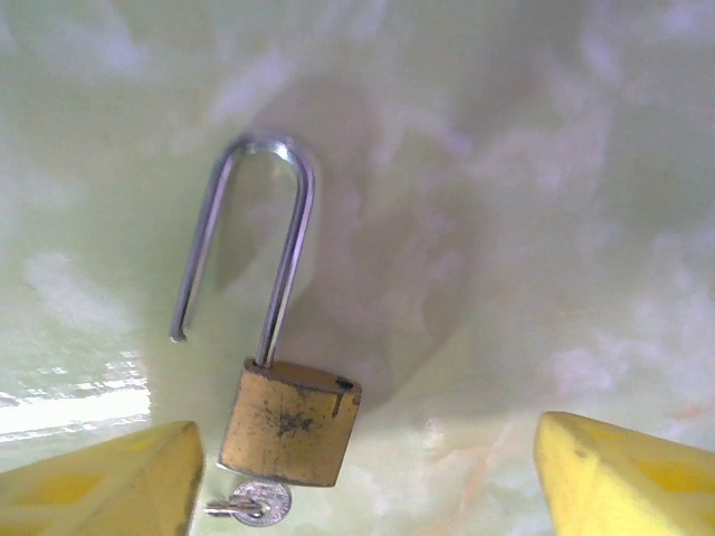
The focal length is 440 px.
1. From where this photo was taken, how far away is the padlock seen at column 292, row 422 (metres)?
Approximately 0.105 m
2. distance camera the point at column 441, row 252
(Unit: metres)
Approximately 0.115 m
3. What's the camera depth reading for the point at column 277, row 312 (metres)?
Approximately 0.111 m
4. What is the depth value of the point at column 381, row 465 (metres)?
Approximately 0.123 m
